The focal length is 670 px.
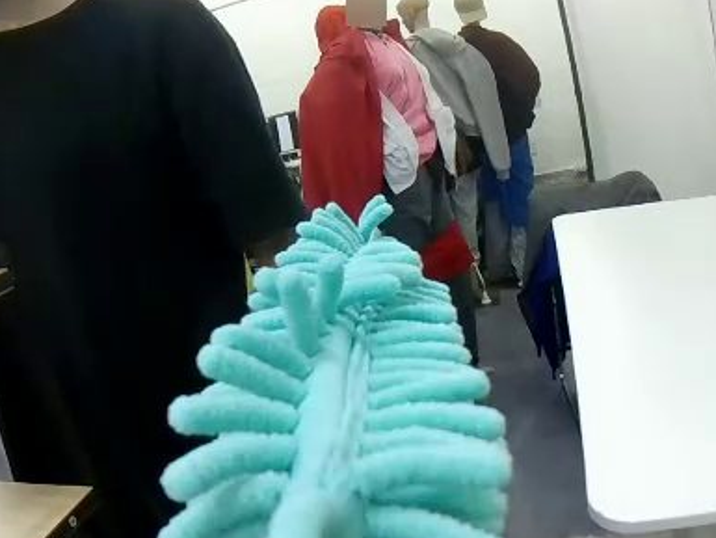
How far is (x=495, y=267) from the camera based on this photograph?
3.55 m

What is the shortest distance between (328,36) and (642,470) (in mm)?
2487

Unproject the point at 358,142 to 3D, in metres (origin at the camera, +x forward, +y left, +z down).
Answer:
(2.237, -0.002, -0.428)

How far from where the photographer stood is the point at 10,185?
0.60 metres

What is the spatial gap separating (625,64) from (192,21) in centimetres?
316.6

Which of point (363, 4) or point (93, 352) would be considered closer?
point (93, 352)

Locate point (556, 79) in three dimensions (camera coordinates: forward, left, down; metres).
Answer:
(5.303, -1.674, -1.597)

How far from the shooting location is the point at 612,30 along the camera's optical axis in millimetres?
3170

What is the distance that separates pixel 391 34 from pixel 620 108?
1536 mm

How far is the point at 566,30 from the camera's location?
3.23m

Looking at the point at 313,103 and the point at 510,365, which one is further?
the point at 510,365

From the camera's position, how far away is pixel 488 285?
3.55 metres

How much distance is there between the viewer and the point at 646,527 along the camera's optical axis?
1.726 feet

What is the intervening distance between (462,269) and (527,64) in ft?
4.51

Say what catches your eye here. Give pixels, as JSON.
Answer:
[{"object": "duster", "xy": [346, 457]}]

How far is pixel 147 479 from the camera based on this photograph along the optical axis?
26.60 inches

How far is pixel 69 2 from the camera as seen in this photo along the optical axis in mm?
603

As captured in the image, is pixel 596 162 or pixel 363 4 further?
pixel 596 162
